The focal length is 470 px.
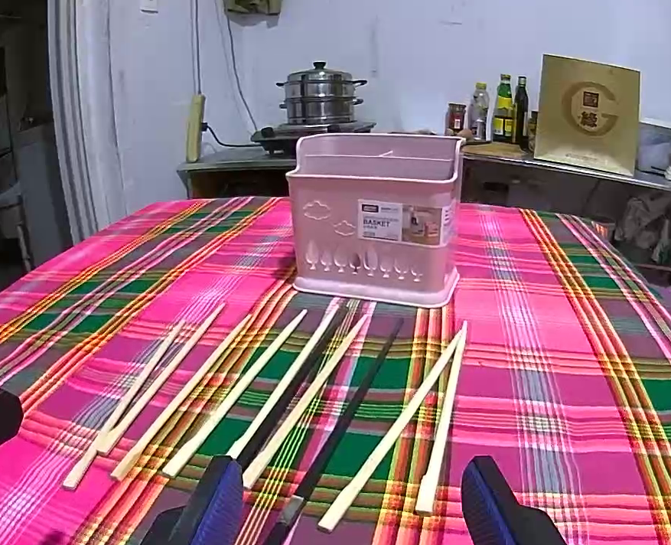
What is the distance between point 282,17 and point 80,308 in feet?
5.420

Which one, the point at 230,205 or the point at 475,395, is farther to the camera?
the point at 230,205

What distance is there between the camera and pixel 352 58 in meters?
1.676

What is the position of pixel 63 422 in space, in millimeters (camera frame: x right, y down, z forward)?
(-179, 91, 260)

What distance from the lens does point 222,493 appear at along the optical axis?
9.4cm

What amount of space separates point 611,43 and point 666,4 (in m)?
0.306

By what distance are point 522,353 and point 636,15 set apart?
5.487 feet

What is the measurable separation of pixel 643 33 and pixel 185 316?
177.2cm

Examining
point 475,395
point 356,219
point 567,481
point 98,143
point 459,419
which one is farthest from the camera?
point 98,143

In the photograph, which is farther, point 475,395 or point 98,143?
point 98,143

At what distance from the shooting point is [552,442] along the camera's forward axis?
232 mm

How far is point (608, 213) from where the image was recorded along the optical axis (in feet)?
4.776

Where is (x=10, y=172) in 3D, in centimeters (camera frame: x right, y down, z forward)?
(-210.1, -74.1, 249.9)

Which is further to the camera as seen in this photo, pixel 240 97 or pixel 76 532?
pixel 240 97

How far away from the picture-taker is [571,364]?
0.302 meters

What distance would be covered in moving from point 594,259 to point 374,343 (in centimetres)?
32.8

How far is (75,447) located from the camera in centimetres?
24.1

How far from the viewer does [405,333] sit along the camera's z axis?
35.2 centimetres

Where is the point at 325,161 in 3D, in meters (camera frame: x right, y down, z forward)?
(-0.010, -0.105, 0.434)

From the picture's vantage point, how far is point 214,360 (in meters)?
0.329

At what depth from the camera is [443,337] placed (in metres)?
0.342

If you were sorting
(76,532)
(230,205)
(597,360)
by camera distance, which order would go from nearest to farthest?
(76,532), (597,360), (230,205)

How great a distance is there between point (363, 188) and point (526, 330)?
17.3 cm
